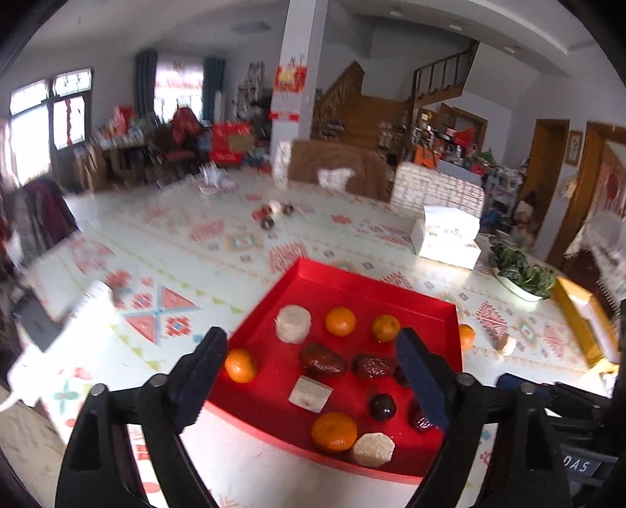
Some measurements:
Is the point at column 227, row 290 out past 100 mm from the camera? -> yes
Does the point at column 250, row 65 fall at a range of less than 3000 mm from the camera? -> no
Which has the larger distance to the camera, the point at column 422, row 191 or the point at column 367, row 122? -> the point at column 367, row 122
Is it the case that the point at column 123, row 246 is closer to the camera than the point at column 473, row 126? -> yes
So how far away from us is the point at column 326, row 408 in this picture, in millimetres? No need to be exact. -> 194 mm
